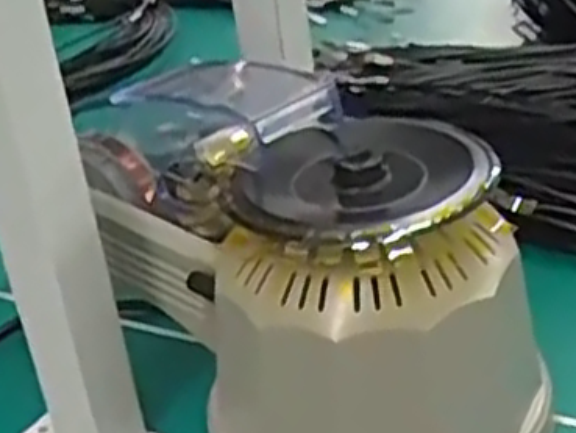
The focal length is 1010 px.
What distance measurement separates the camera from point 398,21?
3.614 ft

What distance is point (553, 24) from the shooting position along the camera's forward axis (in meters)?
0.969

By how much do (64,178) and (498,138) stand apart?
31.7 cm

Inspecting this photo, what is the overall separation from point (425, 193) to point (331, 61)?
483 millimetres

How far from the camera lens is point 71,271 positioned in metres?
0.450

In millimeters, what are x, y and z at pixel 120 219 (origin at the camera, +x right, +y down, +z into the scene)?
(-81, 2, 512)

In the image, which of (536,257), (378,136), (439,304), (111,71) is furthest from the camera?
(111,71)

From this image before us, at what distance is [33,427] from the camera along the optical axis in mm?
535

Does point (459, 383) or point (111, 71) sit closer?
point (459, 383)

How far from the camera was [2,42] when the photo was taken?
406 mm

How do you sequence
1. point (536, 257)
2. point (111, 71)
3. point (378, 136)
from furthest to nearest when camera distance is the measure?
1. point (111, 71)
2. point (536, 257)
3. point (378, 136)

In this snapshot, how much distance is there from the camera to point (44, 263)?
1.461 feet

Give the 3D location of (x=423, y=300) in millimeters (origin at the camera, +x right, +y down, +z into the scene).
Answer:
(54, 34, 398)

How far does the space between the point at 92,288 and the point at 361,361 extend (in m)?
0.133

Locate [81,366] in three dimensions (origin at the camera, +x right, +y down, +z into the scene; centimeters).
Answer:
(-9.2, 6.8, 46.9)

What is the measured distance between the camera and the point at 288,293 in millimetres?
410

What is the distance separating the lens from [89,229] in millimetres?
455

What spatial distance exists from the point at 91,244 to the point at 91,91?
1.824ft

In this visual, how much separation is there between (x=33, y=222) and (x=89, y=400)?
93 millimetres

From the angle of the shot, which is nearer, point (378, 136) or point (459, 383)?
point (459, 383)

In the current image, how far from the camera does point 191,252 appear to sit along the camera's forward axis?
485 mm

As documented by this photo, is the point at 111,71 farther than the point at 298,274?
Yes

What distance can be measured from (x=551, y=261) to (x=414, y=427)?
218 mm
